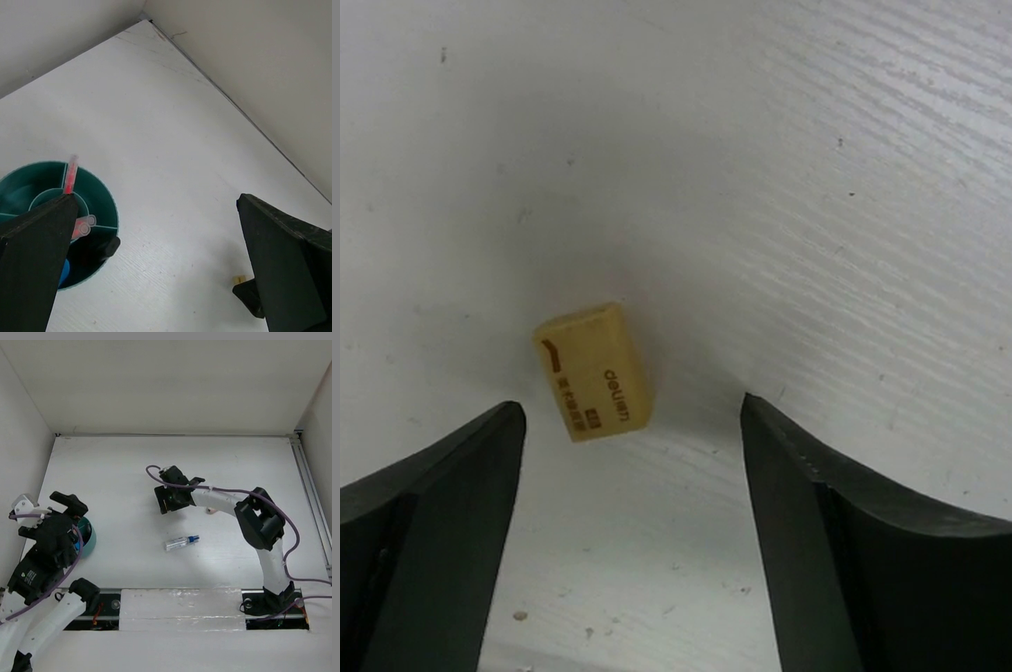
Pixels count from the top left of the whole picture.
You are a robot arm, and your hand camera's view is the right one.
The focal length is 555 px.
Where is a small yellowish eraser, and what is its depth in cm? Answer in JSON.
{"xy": [595, 372], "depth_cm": 14.4}
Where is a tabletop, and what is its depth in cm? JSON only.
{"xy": [859, 154], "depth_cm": 13.0}
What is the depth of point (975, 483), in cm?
15.3
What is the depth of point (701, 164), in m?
0.135
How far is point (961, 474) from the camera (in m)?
0.152
